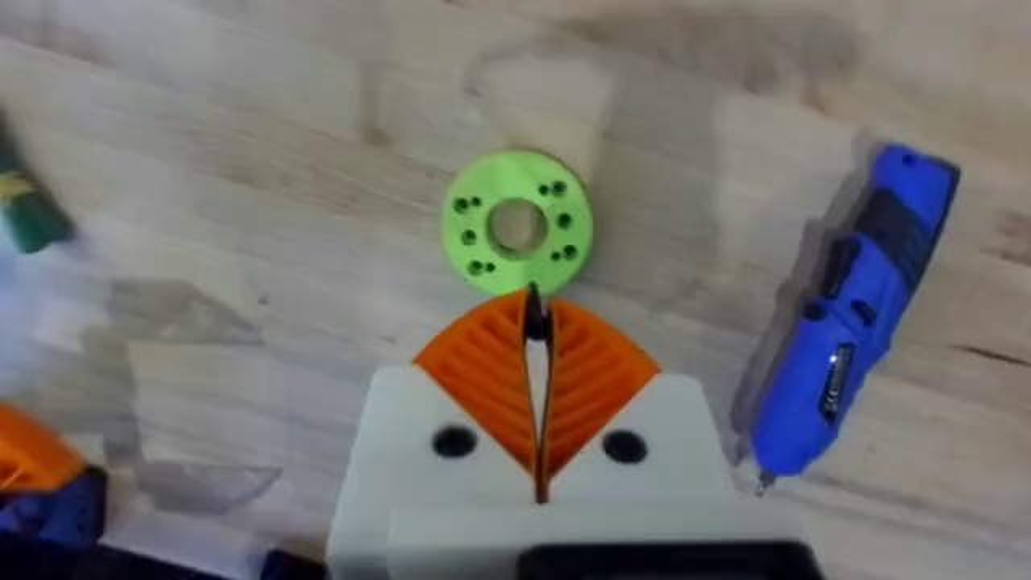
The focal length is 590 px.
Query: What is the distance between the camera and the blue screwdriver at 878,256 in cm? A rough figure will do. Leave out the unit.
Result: 32
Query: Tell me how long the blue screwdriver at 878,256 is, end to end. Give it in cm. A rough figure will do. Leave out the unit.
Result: 23
